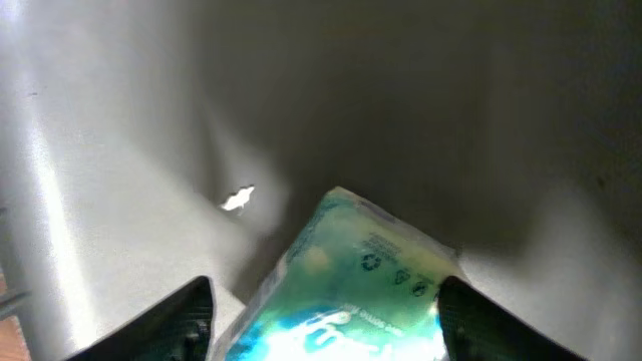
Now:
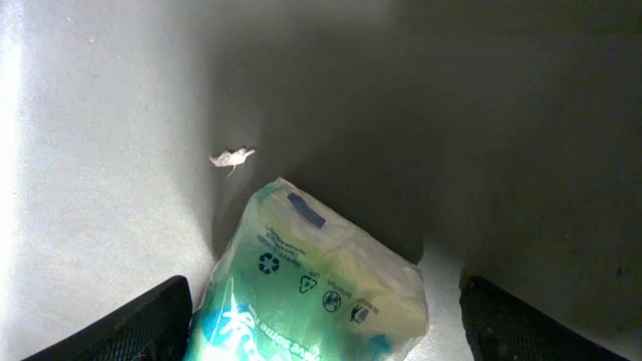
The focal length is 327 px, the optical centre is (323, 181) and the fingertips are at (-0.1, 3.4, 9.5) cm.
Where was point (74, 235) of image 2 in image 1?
[138, 304]
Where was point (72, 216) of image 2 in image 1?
[132, 290]
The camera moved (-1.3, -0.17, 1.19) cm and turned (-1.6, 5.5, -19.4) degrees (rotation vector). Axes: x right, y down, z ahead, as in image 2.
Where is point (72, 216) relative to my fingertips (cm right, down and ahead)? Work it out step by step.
In image 1: (132, 290)
Lens distortion: small
Without the rotation = (132, 290) rotated by (1.6, -5.5, 19.4) degrees = (63, 208)
Shift in x = 63 - 72 = -9 px, too small to triangulate
Estimated depth ~ 11.6 cm
Right of the camera = (x - centre x) * depth / focal length = (72 - 323) * 11.6 / 327 = -8.9 cm
Down from the camera = (y - centre y) * depth / focal length = (216 - 181) * 11.6 / 327 = 1.2 cm
Offset = (right, down, depth) - fingertips = (-8.9, 1.2, 11.6) - (-0.1, 3.4, 9.5) = (-8.8, -2.2, 2.1) cm
If I closed now, would that point be between the fingertips? no
